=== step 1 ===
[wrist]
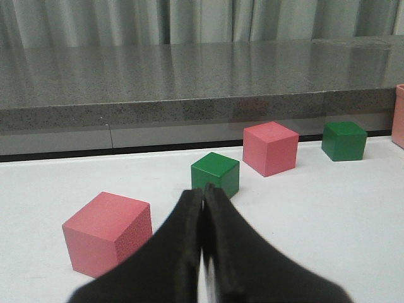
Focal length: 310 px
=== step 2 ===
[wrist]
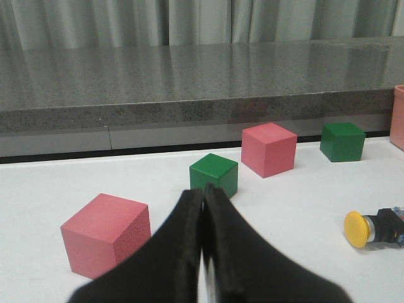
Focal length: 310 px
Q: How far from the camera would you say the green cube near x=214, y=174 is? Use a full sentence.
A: The camera's distance to the green cube near x=214, y=174 comes out to 394 millimetres.
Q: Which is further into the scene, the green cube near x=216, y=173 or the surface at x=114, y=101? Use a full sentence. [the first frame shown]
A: As for the green cube near x=216, y=173 and the surface at x=114, y=101, the farther away is the surface at x=114, y=101.
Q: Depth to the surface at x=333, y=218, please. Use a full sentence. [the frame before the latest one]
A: Seen from the camera, the surface at x=333, y=218 lies at a depth of 385 millimetres.
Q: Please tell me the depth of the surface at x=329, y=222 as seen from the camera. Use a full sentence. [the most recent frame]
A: The distance between the lens and the surface at x=329, y=222 is 379 millimetres.
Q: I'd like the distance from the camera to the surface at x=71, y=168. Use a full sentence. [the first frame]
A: The surface at x=71, y=168 sits 500 millimetres from the camera.
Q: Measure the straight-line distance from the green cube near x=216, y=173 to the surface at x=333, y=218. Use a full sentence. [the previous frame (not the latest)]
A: The distance from the green cube near x=216, y=173 to the surface at x=333, y=218 is 154 millimetres.
